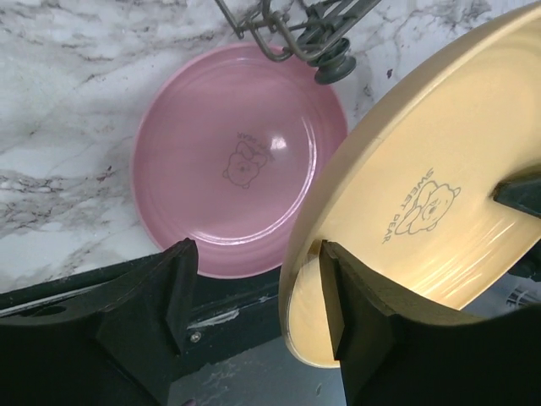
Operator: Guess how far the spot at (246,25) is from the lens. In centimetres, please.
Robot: About 21.5 cm.
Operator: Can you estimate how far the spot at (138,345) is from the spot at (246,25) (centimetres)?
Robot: About 20.2 cm, straight-line.
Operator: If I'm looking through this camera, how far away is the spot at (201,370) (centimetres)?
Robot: Maybe 35.6 cm.
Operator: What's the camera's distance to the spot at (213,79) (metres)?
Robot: The camera is 0.251 m from the spot at (213,79).
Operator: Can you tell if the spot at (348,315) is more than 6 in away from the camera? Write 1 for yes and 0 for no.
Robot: 0
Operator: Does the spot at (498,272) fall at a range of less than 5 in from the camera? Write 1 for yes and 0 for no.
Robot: 0
